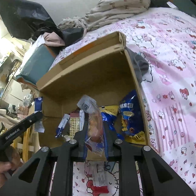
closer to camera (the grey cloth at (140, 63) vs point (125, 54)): Point (125, 54).
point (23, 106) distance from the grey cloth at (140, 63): 2557mm.
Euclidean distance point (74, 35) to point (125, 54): 798mm.
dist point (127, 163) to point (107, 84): 228mm.
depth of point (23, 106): 1789mm.
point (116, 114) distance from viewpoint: 218mm.
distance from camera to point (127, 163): 51mm.
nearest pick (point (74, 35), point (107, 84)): Point (107, 84).
